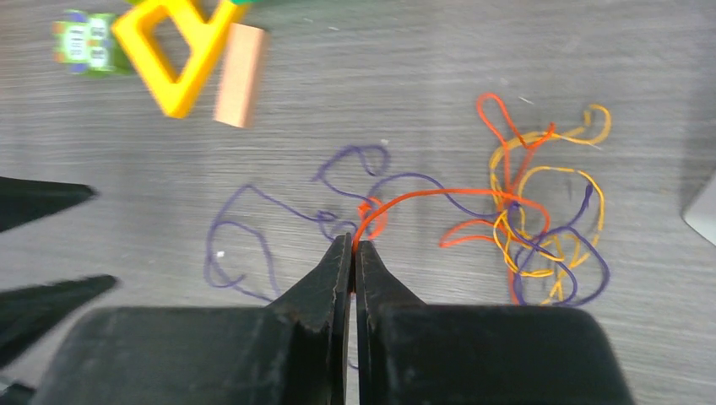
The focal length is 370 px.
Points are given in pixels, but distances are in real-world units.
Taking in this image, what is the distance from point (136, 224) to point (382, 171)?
0.808 feet

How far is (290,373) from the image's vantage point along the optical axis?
1.47 inches

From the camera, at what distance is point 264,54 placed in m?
0.282

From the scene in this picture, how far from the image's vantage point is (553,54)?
223 mm

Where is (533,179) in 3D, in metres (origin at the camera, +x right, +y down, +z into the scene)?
(0.112, -0.016, 0.234)

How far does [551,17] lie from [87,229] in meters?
0.442

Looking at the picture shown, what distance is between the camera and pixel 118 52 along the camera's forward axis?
31.5 centimetres

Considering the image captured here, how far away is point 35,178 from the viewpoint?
38.2 centimetres

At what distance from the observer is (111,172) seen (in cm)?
34.7

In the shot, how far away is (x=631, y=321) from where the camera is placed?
0.225 metres

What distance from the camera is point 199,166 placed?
1.032 feet

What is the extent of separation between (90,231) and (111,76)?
0.155 meters

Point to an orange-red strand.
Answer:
[422,194]

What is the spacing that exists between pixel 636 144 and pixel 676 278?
0.273ft

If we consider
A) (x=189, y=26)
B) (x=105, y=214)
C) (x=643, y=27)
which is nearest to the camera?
(x=643, y=27)

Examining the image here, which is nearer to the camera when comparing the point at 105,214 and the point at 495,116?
the point at 495,116

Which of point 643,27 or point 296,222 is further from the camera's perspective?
point 296,222

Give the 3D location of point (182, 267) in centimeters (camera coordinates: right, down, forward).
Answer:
(-16.2, 5.9, 33.2)
